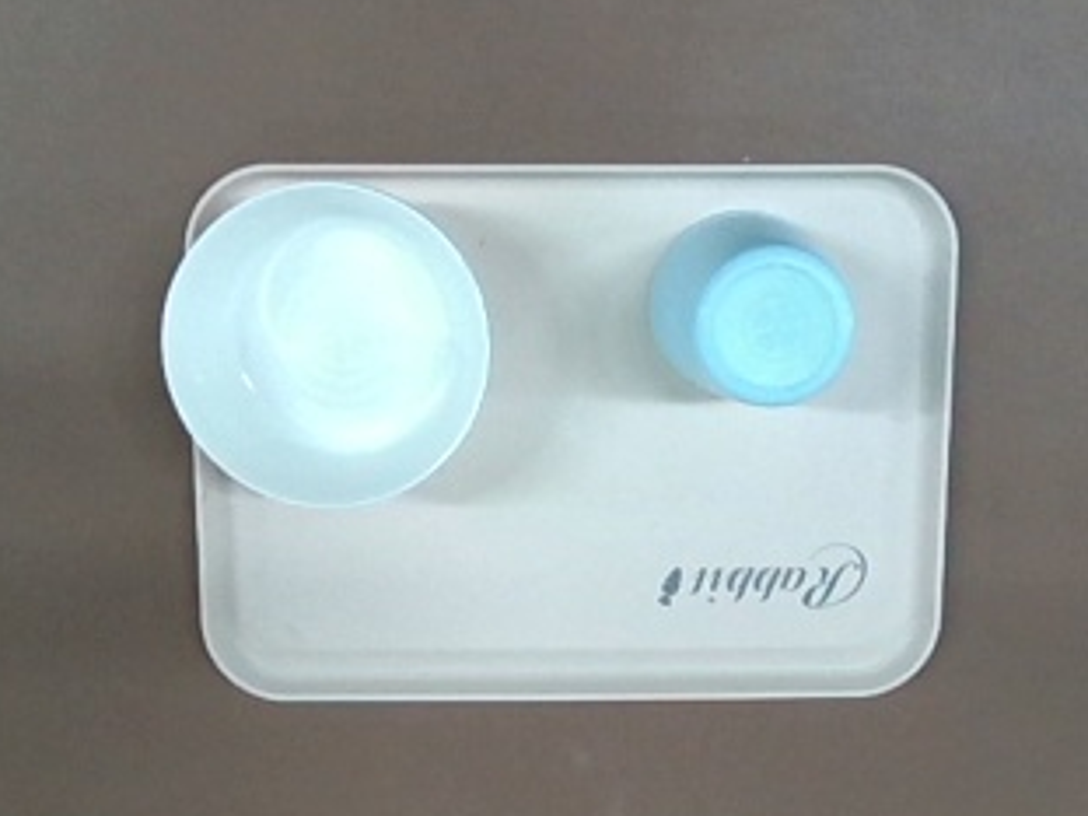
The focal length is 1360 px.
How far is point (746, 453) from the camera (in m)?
0.558
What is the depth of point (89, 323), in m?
0.546
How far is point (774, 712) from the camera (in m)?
0.577
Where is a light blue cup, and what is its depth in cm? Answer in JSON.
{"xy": [746, 306], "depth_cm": 45.9}
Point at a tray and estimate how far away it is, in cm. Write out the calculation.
Location: (631, 537)
Opposite edges: (573, 169), (573, 698)
Span in the image = 698 − 169 = 529 px
Real span ≈ 22.0 cm
Depth = focal length × real span ÷ span in the image = 1360 × 22.0 ÷ 529 = 56.6 cm
